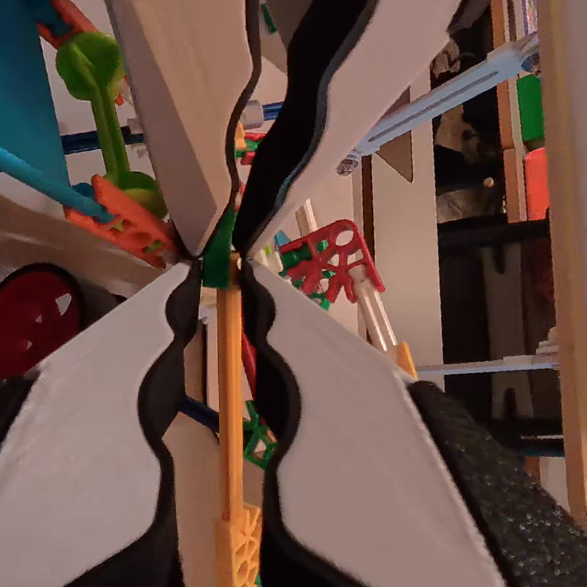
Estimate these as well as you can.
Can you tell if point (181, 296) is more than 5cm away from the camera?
yes
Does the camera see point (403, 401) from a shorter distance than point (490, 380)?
yes
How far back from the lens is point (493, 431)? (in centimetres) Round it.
137
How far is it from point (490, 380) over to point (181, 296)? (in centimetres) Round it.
137
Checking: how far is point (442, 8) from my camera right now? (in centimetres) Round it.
11
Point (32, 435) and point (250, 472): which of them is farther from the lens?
point (250, 472)
